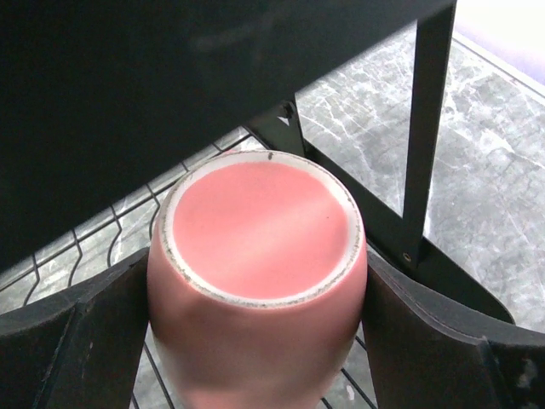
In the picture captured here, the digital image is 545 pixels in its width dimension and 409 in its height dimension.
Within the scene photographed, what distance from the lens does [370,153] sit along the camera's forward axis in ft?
1.071

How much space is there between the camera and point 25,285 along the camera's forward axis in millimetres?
300

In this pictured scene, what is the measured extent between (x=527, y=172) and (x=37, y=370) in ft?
1.078

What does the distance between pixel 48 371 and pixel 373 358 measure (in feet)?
0.242

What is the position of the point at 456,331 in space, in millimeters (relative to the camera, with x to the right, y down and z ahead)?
(31, 21, 62)

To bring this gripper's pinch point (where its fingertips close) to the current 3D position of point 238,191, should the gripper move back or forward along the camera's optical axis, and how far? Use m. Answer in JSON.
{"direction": "back", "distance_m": 0.045}

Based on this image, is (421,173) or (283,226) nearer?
(283,226)

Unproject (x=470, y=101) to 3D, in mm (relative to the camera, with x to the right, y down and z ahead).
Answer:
(184, -95, 341)

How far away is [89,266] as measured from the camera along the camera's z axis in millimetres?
305

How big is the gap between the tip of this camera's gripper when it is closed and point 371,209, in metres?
0.094

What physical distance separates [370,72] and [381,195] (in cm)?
17.0

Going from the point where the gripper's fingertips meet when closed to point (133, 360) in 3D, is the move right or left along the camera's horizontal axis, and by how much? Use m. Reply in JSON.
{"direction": "left", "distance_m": 0.032}

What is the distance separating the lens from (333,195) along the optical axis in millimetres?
105

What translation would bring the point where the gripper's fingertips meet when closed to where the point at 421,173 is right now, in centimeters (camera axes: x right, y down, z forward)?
(6.9, -3.1, 0.4)

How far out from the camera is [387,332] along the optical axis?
0.085m

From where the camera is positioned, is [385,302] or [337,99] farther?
[337,99]

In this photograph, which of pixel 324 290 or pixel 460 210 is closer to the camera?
pixel 324 290

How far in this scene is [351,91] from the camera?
0.384 meters

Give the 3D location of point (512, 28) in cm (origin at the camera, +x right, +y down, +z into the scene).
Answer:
(24.9, -18.2, 37.9)

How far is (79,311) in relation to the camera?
0.077 meters

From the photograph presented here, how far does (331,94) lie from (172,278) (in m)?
0.337

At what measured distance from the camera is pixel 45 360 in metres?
0.062

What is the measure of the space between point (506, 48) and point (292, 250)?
1.344ft

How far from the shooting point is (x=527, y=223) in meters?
0.258

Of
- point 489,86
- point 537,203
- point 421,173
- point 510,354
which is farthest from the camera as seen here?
point 489,86

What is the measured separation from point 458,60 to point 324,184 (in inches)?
14.07

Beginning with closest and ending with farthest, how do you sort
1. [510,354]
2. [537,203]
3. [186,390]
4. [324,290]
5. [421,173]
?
[510,354], [324,290], [186,390], [421,173], [537,203]
